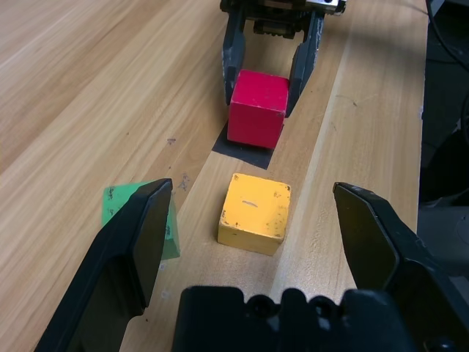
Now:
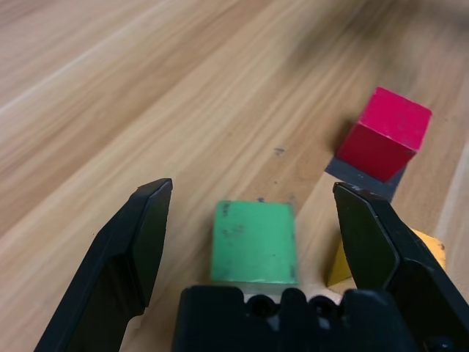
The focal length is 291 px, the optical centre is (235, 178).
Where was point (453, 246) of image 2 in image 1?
[318, 189]
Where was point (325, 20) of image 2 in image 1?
[206, 22]
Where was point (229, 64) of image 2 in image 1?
[122, 74]
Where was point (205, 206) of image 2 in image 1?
hidden
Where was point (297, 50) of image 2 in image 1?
[183, 52]
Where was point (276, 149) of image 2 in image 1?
[169, 140]
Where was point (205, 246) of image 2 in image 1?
hidden
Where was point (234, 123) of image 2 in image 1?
[130, 124]
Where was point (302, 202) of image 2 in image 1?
[194, 179]
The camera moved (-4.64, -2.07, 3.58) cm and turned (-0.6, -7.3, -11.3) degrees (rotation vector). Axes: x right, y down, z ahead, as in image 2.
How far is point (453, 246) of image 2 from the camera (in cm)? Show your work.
Match in image 1: (318, 189)
Lens distortion: small
Corrected for the turn = (318, 189) rotated by (0.6, 7.3, 11.3) degrees = (356, 207)
Disparity in x = 356 − 453 = -97 px
Pixels from centre = 356 − 235 = 121 px
Depth = (focal length × move right − pixels from centre × move ahead) / disparity = (291 × (-4.64) − 121 × 3.58) / (-97) = (-1350.24 − 433.18) / (-97) = -1783.42 / (-97) = 18.4 cm
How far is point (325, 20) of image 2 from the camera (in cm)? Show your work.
Match in image 1: (206, 22)
Lens distortion: small
Corrected for the turn = (206, 22) rotated by (0.6, 7.3, 11.3) degrees = (275, 19)
Disparity in x = 275 − 325 = -50 px
Pixels from centre = 275 − 235 = 40 px
Depth = (focal length × move right − pixels from centre × move ahead) / disparity = (291 × (-4.64) − 40 × 3.58) / (-50) = (-1350.24 − 143.2) / (-50) = -1493.44 / (-50) = 29.9 cm
